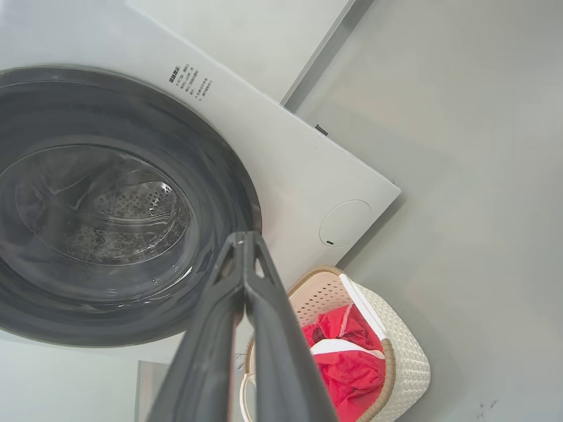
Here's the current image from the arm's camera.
- Relative to the camera, is the point at 133,157 nearer than the point at 360,44? Answer yes or no.
= Yes
- please estimate depth for the point at 260,29
Use cm. Just the number.
= 93.6
- If you stretched a string from the point at 260,29 straight to the point at 133,157, how long would it be? Use cm. Just the number.
= 74.3
- what depth is the point at 376,254 at
Use cm. Just the number.
= 62.5
